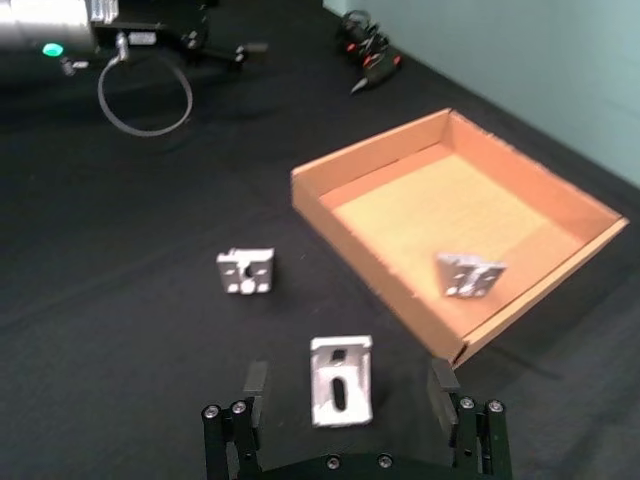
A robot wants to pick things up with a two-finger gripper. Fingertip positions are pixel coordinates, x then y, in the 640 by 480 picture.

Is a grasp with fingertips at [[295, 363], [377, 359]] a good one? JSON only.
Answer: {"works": true}

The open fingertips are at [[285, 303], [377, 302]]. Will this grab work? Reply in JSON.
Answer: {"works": false, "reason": "misses"}

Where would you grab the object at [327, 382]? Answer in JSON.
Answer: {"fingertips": [[282, 372], [392, 363]]}

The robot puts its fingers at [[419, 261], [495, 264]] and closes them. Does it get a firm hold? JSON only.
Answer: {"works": true}

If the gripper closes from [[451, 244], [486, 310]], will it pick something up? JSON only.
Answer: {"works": true}

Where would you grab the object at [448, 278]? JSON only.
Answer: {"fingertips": [[450, 300], [487, 259]]}

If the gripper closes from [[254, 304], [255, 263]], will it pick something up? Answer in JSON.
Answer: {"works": true}

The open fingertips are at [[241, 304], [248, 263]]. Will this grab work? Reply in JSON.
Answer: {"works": true}

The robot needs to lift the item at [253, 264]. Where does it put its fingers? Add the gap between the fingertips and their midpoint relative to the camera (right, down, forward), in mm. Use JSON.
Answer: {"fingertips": [[193, 287], [301, 278]], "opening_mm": 80, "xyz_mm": [-53, 32, 295]}

